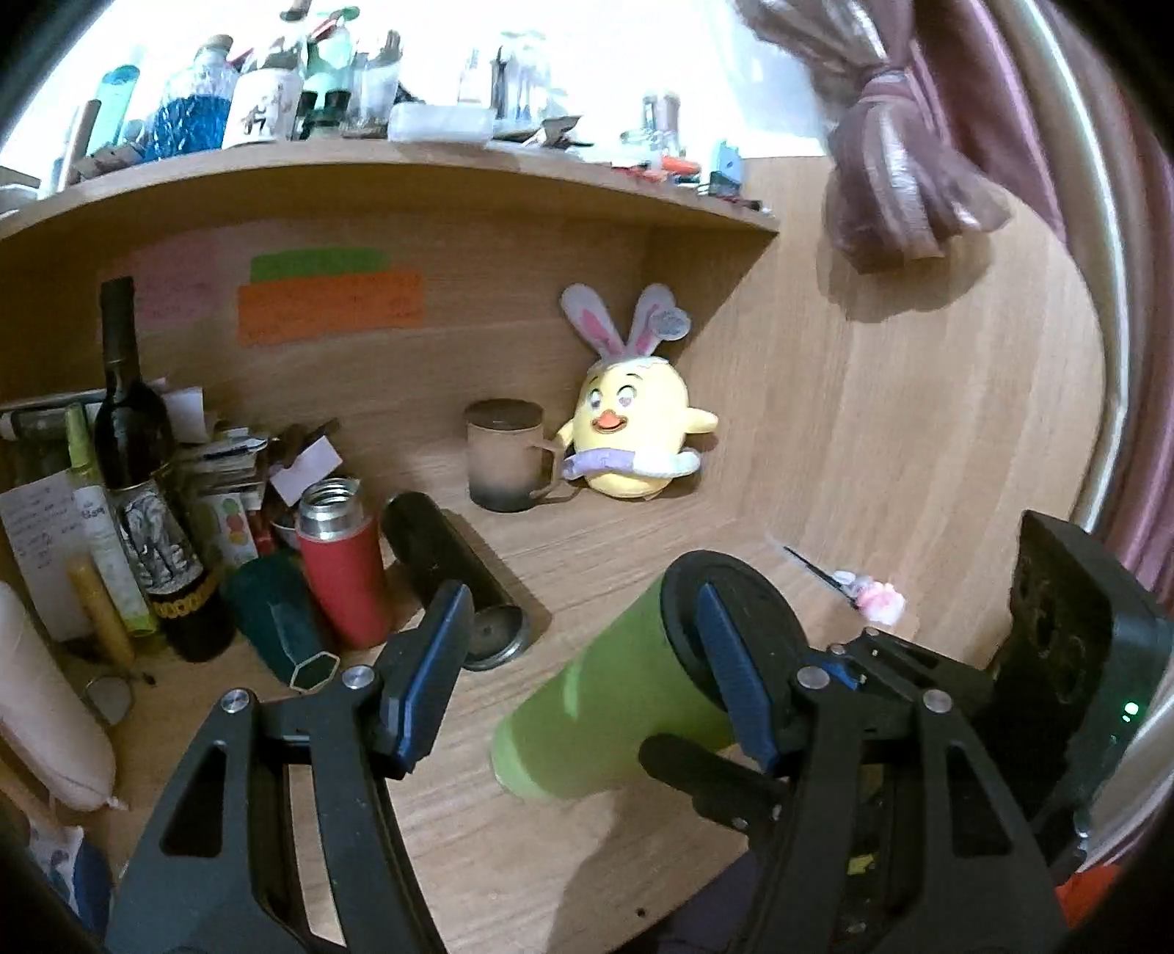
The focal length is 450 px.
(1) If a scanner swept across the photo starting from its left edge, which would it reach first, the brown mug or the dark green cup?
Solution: the dark green cup
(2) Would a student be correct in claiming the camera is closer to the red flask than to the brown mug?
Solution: yes
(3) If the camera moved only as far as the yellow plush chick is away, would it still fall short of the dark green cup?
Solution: no
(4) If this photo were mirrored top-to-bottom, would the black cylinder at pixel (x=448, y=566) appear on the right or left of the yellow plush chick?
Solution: left
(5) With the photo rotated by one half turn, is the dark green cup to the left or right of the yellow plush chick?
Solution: right
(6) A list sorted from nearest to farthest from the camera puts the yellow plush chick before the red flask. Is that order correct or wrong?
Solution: wrong
